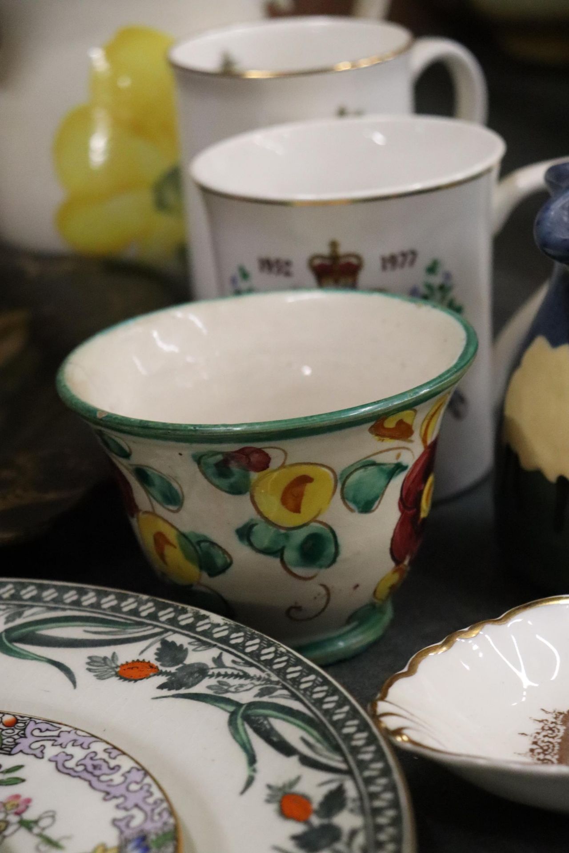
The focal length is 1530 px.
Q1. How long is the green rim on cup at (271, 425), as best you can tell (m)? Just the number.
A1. 0.093

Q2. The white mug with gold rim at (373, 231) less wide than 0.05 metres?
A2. no

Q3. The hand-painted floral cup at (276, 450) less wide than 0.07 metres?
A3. no

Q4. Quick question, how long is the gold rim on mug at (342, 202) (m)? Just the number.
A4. 0.080

